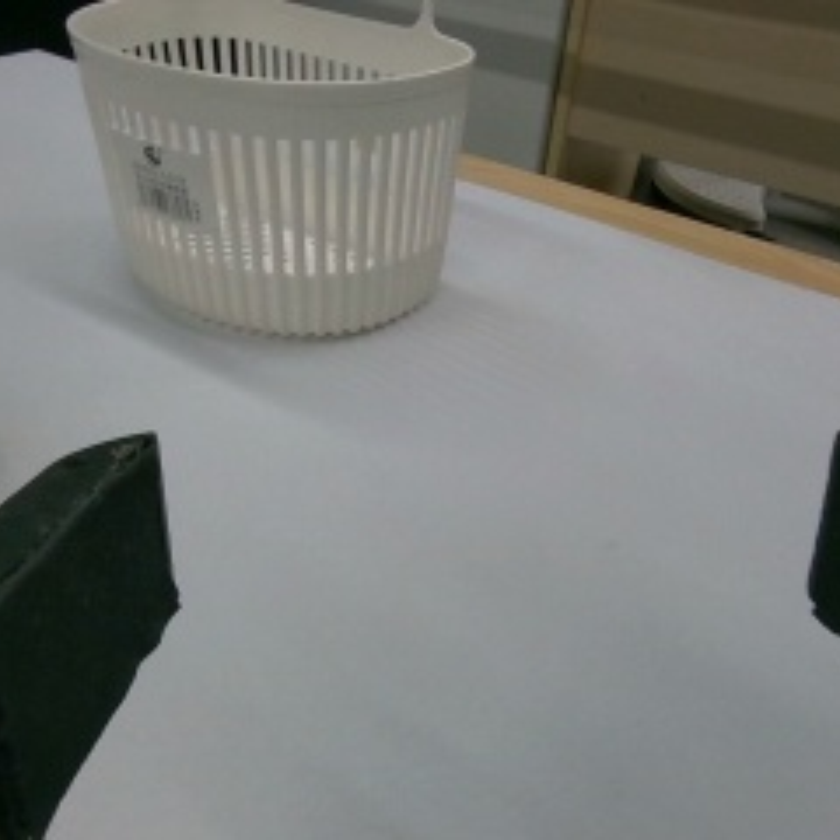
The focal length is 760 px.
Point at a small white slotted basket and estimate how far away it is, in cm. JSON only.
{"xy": [274, 106], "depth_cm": 24.3}
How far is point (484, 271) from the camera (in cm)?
36.5
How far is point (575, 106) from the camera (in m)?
1.453
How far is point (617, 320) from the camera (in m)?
0.338
